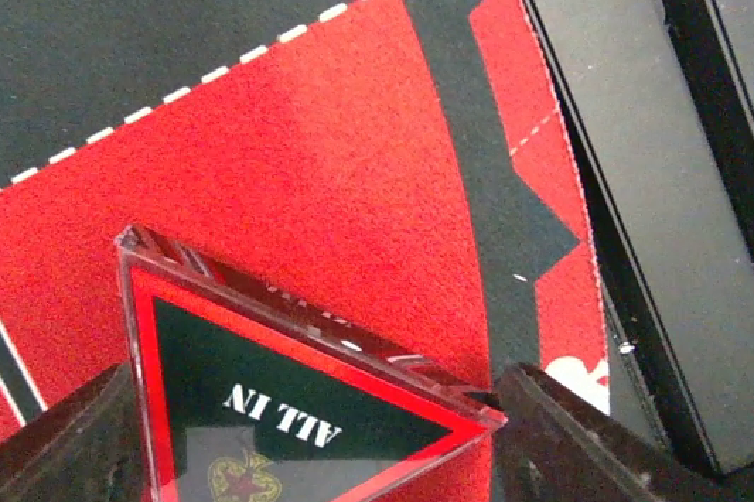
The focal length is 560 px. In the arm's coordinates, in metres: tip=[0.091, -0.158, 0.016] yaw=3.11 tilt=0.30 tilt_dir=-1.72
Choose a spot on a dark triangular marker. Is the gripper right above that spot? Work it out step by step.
Dark triangular marker: pixel (286, 415)
Going straight down, the gripper lands at: (320, 399)
Offset right in the picture ≈ -0.006 m
Offset up in the picture ≈ 0.000 m
Picture right, in the arm's axes = (cos(yaw), sin(yaw)) = (cos(3.11), sin(3.11)) = (-1.000, 0.032)
Picture up, in the arm's axes = (-sin(yaw), cos(yaw)) = (-0.032, -1.000)
Move = offset right × picture right + offset up × picture up = -0.006 × (-1.000, 0.032) + 0.000 × (-0.032, -1.000) = (0.006, 0.000) m
Target = tip + move = (0.091, -0.158) + (0.006, 0.000) = (0.097, -0.158) m
Distance to move = √(0.006² + 0.000²) = 0.006 m
Lined up (within 0.02 m)? 0.006 < 0.02, so yes
